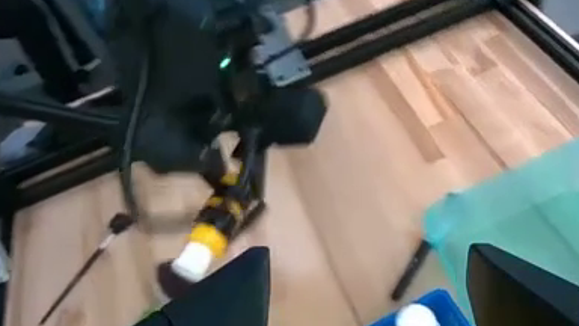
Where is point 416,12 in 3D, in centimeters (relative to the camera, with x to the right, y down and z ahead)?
(18.5, -21.6, 70.4)

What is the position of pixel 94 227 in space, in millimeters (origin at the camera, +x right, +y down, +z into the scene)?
(-245, 82, 637)

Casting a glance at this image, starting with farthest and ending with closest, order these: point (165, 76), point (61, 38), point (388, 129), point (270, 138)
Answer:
point (61, 38) > point (388, 129) > point (270, 138) > point (165, 76)

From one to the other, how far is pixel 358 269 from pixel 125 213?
1.034 feet

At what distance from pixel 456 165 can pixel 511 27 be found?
0.244 m

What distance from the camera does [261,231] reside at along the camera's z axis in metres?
0.557

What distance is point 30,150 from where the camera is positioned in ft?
2.425

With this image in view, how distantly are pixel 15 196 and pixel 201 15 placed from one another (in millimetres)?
529

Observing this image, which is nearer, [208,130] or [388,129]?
[208,130]

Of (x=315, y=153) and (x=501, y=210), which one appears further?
(x=315, y=153)

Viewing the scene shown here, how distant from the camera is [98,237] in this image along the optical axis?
624mm

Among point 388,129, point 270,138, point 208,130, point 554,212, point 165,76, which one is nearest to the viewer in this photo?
point 165,76

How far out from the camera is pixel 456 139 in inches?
21.86

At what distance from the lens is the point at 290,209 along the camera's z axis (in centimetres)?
56.5

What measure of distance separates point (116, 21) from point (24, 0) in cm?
161.1

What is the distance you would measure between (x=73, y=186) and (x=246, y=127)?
0.405m

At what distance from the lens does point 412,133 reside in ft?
1.907

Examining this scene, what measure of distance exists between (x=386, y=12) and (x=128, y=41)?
0.498 metres

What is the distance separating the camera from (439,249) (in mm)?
474

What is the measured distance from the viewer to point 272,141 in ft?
1.252

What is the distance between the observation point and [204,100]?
1.070ft

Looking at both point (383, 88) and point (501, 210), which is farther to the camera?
point (383, 88)

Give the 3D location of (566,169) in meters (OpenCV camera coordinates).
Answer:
(0.268, 0.006, 0.451)
